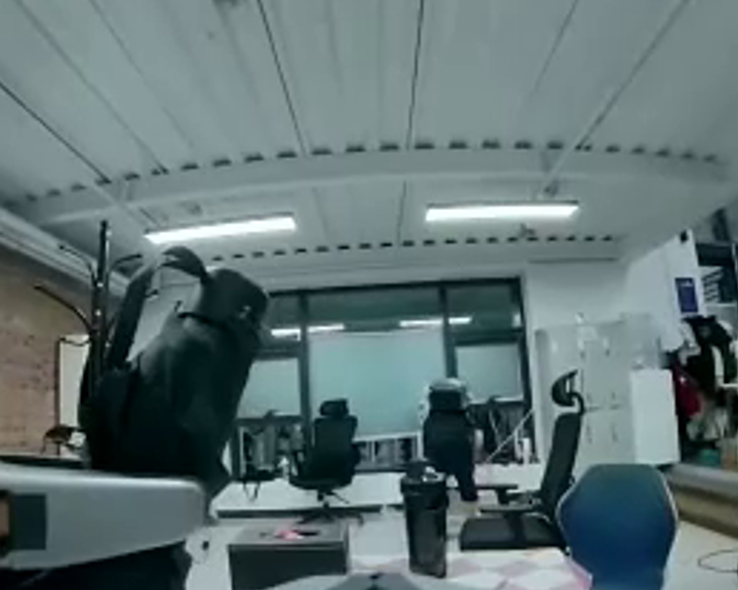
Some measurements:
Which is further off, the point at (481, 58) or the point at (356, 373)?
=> point at (356, 373)
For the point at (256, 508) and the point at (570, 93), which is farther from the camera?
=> point at (256, 508)
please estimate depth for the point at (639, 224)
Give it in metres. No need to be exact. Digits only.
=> 4.3
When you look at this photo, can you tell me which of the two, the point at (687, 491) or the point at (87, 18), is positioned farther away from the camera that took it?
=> point at (687, 491)
